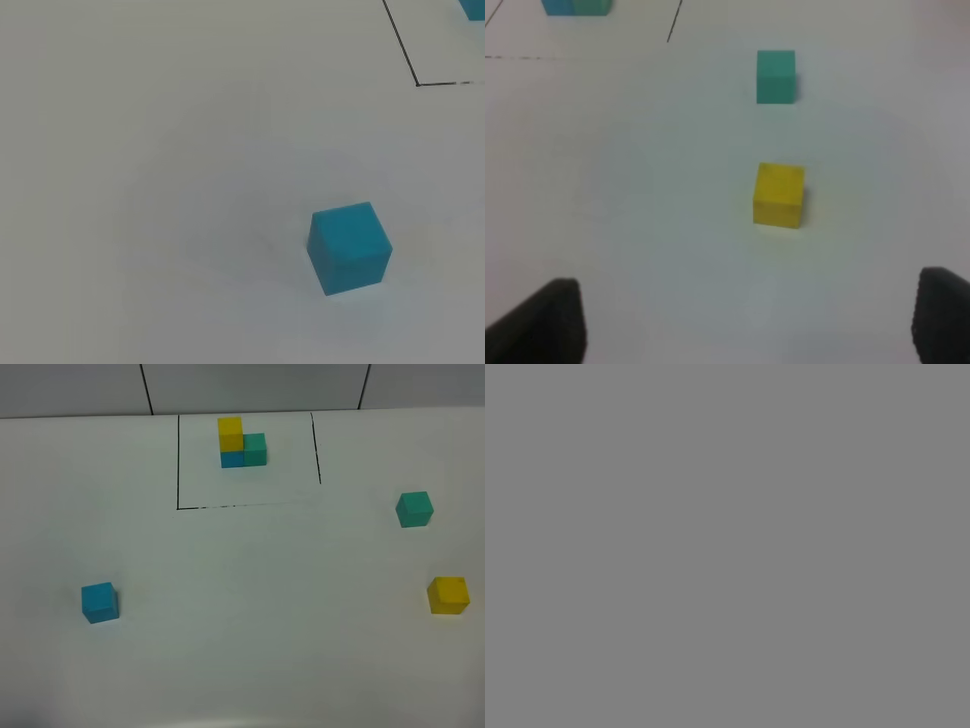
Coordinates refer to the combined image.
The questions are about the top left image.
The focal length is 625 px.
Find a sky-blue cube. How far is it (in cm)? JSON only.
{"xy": [348, 247], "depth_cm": 37.8}
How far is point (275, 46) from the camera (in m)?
0.556
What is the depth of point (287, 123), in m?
0.499
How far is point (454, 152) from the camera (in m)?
0.497
